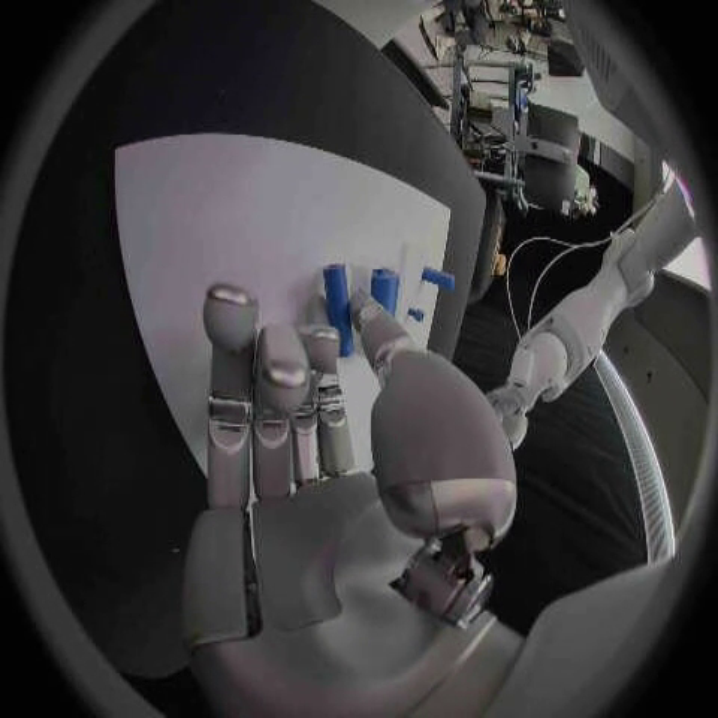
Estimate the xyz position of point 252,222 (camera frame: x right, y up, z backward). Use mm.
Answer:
(-57, 61, -93)

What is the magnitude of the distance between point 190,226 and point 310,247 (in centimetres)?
7.6

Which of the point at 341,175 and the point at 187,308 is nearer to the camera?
the point at 187,308

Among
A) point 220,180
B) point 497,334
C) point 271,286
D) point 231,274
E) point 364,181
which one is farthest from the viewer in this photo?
point 497,334

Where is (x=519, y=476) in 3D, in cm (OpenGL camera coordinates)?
(87.9, -50.4, -78.5)

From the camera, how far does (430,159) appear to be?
0.205 m

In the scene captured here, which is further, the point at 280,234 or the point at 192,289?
the point at 280,234

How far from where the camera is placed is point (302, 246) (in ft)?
0.403

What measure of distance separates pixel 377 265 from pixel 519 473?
120.1 cm

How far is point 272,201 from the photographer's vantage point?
97mm

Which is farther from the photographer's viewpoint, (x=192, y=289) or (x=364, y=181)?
(x=364, y=181)

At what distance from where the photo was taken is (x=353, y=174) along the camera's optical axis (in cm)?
13.1

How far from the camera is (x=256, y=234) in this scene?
9.8 centimetres

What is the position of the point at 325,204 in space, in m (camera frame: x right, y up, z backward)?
(-0.021, 0.086, -0.123)

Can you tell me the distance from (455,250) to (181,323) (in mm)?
458

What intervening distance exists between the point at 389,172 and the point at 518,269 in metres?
3.161

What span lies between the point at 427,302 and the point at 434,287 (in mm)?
33

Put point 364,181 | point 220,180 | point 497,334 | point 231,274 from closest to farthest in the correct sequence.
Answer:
point 220,180 < point 231,274 < point 364,181 < point 497,334

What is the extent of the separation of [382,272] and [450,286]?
0.411 feet

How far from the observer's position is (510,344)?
1.877 m

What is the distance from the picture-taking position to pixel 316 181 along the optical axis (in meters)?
0.112

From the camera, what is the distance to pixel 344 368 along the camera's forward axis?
202 millimetres

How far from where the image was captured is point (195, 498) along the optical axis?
11.3 centimetres
